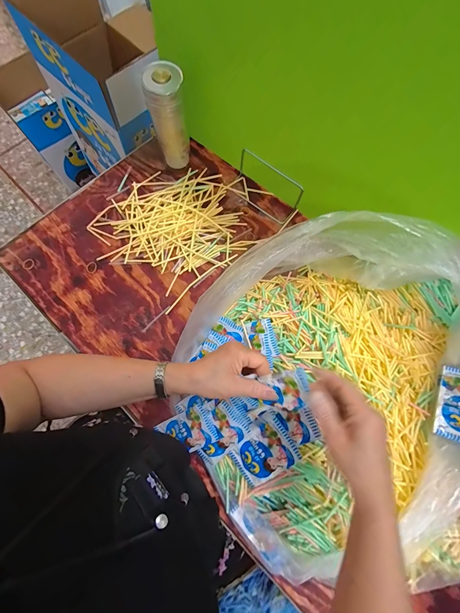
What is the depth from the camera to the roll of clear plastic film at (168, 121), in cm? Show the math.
Edges: (161, 60), (171, 168)
True size parallel to the image plane ≈ 20.9 cm
Apparent size = √((171 − 161)² + (168 − 60)²) = 108 px
Focal length ≈ 280 px
Distance from the camera = focal length × true size ÷ apparent size = 280 × 20.9 ÷ 108 = 54.2 cm
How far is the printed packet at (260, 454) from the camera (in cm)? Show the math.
Edges: (241, 472), (288, 436)
True size parallel to the image plane ≈ 9.2 cm
Apparent size = √((288 − 241)² + (472 − 436)²) = 59 px
Distance from the camera = focal length × true size ÷ apparent size = 280 × 9.2 ÷ 59 = 43.7 cm
